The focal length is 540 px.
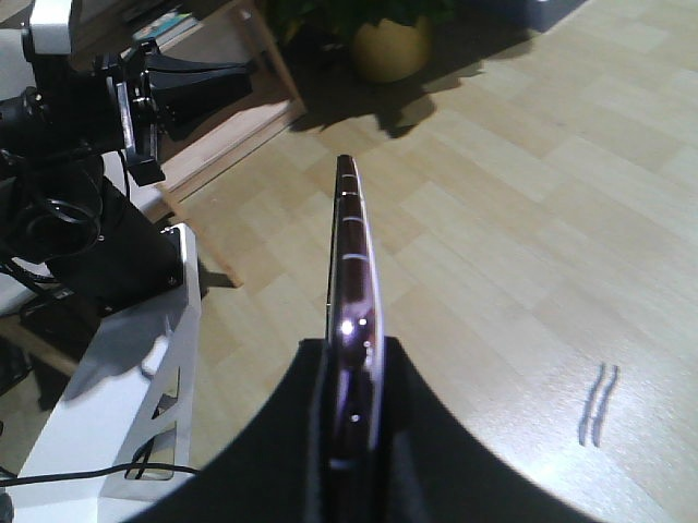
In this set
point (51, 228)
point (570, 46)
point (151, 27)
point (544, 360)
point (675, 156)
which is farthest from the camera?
point (570, 46)

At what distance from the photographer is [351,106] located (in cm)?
193.5

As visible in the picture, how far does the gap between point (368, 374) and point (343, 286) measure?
24 mm

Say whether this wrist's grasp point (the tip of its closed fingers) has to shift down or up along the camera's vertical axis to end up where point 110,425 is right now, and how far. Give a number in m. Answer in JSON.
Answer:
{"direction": "down", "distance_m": 0.135}

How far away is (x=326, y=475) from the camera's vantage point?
0.094 meters

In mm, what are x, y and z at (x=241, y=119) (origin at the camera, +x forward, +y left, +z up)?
(1966, 405, 458)

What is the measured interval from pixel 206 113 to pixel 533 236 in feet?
3.713

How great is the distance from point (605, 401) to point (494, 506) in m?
1.192

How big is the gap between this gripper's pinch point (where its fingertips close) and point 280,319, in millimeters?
1383

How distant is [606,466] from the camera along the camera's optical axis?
103.5 centimetres

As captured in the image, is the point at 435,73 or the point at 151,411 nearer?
the point at 151,411

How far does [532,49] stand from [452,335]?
1.080m

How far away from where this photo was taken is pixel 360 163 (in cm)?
173.6

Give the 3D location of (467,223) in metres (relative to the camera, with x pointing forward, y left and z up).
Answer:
(1.482, -0.314, 0.057)

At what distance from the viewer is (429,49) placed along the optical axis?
190.3cm

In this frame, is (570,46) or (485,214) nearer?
(485,214)

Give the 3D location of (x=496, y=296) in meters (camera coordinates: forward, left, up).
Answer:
(1.325, -0.352, -0.128)

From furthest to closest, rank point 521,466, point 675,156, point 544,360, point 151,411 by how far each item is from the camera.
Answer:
point 675,156 > point 544,360 > point 521,466 > point 151,411

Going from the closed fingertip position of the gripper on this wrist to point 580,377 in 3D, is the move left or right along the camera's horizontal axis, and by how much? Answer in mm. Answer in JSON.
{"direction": "right", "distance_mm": 479}

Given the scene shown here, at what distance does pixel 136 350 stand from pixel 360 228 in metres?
0.461

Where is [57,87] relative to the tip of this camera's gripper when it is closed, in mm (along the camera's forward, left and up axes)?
(266, 210, 142)

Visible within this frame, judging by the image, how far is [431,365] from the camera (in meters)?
1.267

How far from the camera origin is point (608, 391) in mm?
1117

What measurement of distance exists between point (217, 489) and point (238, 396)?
4.519 ft

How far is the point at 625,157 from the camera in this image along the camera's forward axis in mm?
1457

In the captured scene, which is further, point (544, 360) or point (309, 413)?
point (544, 360)

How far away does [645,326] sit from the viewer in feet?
3.858
